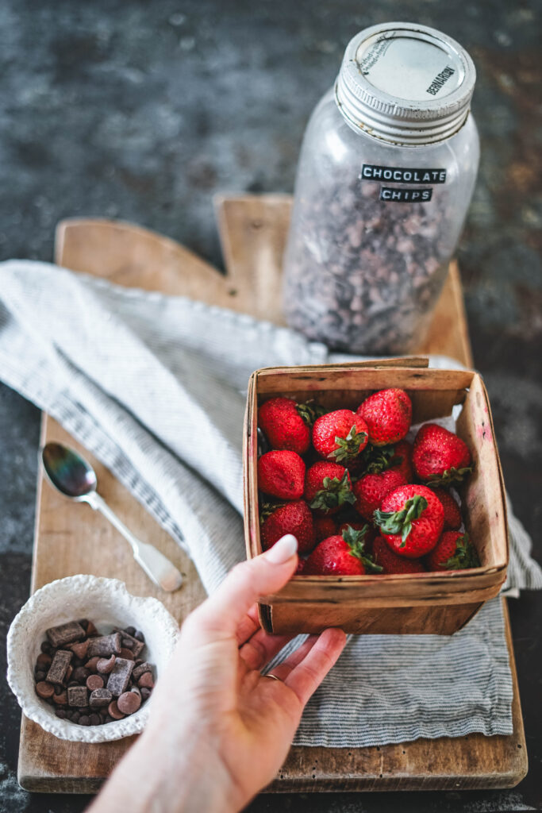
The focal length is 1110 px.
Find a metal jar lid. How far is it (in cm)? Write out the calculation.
Location: (405, 82)
Edge pixels: (340, 75), (471, 93)
Span in the image = √((471 − 340)² + (93 − 75)²) = 132 px
Actual span ≈ 8.4 cm
Distance from the camera = focal length × actual span ÷ span in the image = 1110 × 8.4 ÷ 132 = 70.6 cm
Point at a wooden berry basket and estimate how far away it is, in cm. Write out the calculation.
Location: (390, 590)
Edge pixels: (382, 361), (395, 632)
Span in the image = √((395 − 382)² + (632 − 361)²) = 271 px
Actual span ≈ 16.2 cm
Distance from the camera = focal length × actual span ÷ span in the image = 1110 × 16.2 ÷ 271 = 66.4 cm
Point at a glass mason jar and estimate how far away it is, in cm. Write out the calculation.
Location: (381, 191)
Edge pixels: (347, 349), (420, 25)
Span in the image = √((420 − 347)² + (349 − 25)²) = 332 px
Actual span ≈ 22.2 cm
Distance from the camera = focal length × actual span ÷ span in the image = 1110 × 22.2 ÷ 332 = 74.2 cm
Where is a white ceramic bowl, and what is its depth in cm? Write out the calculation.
Location: (105, 617)
Edge pixels: (19, 703), (144, 598)
Span in the image = √((144 − 19)² + (703 − 598)²) = 163 px
Actual span ≈ 10.2 cm
Distance from the camera = focal length × actual span ÷ span in the image = 1110 × 10.2 ÷ 163 = 69.5 cm
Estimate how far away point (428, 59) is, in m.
0.715
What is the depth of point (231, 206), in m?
0.929
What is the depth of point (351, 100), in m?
0.706
